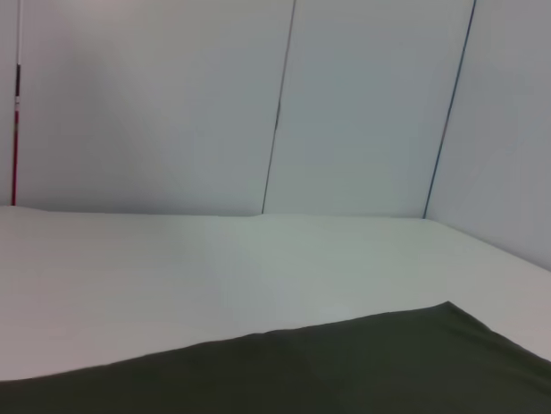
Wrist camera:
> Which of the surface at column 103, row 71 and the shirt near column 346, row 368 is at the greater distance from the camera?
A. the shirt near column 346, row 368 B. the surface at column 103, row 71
B.
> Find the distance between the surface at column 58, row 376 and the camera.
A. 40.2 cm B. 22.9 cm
A.
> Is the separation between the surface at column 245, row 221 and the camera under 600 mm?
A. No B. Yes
A.
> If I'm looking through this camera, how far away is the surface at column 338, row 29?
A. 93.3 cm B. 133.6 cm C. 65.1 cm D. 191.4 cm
A.
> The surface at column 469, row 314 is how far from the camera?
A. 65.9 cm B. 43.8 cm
A.
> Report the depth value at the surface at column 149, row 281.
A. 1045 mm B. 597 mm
B.
